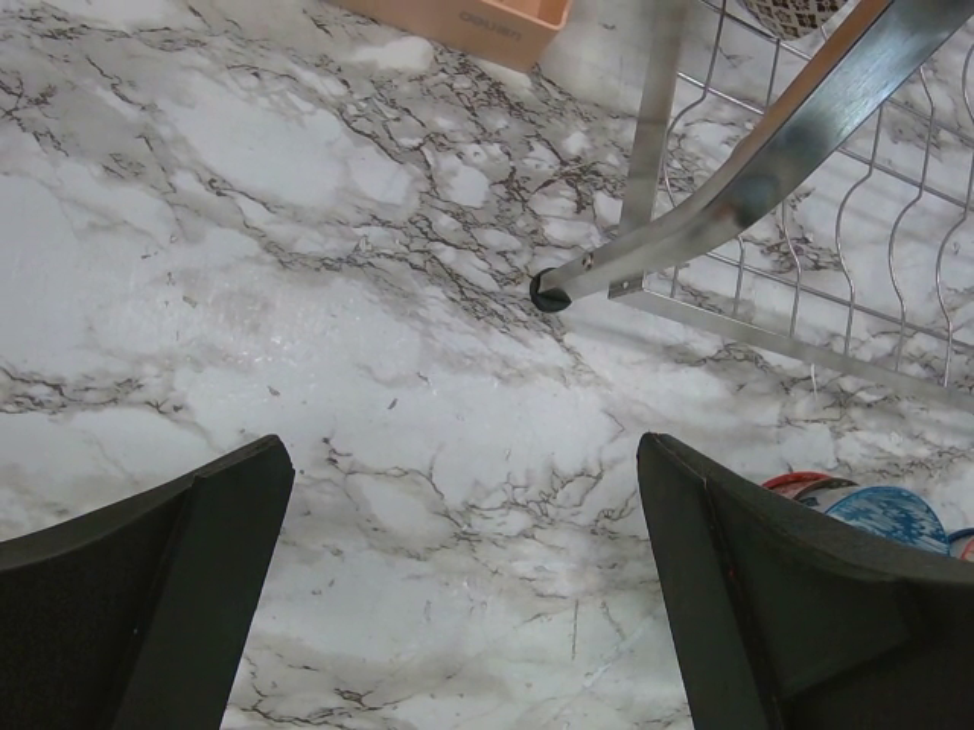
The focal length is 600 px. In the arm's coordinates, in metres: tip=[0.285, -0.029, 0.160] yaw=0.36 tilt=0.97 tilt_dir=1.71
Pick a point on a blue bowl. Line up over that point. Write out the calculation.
Blue bowl: pixel (891, 513)
Going straight down, the gripper lands at: (384, 428)
Offset right in the image ≈ 0.213 m
Offset up in the image ≈ -0.039 m
Image right, in the arm's axes = (cos(yaw), sin(yaw)) = (cos(0.36), sin(0.36)) = (0.936, 0.352)
Image up, in the arm's axes = (-sin(yaw), cos(yaw)) = (-0.352, 0.936)
Move = offset right * image right + offset up * image up = 0.213 * (0.936, 0.352) + (-0.039) * (-0.352, 0.936) = (0.213, 0.038) m
Goal = tip + move = (0.285, -0.029) + (0.213, 0.038) = (0.498, 0.009) m
Distance to move = sqrt(0.213^2 + 0.038^2) = 0.216 m
Lined up before the move (within 0.02 m)? 0.216 >= 0.02, so no
